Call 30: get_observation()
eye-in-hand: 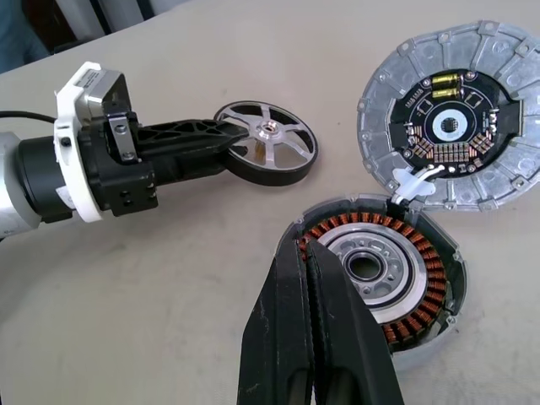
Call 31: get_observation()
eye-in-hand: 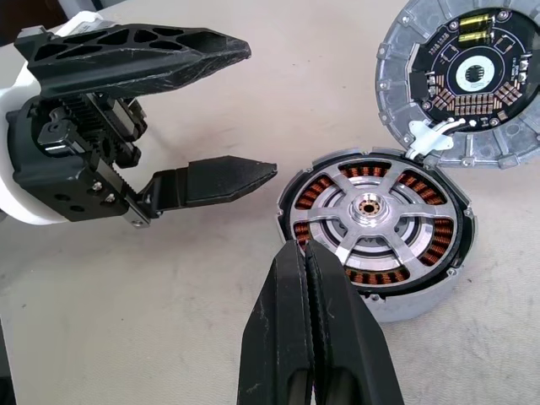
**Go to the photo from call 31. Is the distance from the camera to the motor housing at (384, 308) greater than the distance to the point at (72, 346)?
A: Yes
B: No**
B

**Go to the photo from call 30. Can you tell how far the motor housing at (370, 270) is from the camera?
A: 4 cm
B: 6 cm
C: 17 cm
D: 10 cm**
C

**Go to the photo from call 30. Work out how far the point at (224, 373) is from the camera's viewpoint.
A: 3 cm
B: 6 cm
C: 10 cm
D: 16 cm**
D

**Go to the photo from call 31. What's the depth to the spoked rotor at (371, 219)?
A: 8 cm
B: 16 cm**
B

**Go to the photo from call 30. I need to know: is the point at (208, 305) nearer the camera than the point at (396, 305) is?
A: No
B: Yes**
A

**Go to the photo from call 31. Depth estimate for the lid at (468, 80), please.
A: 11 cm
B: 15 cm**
B

